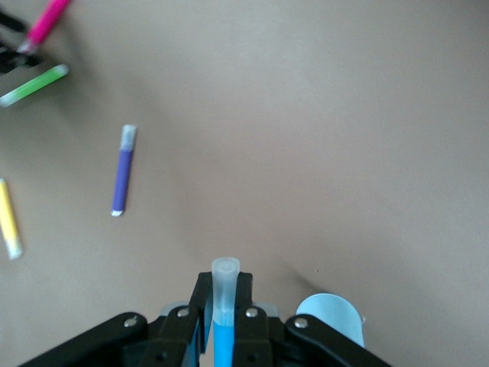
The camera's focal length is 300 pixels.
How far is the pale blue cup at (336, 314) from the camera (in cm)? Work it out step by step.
Physical size ≈ 7.3 cm
Opposite edges: (305, 299), (362, 327)
Size in the image = √((362 - 305)² + (327 - 299)²) = 64 px
Depth = focal length · physical size / size in the image = 300 · 7.3 / 64 = 34.2 cm
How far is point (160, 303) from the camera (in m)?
0.442
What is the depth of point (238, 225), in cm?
39.4
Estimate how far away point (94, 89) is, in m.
0.433
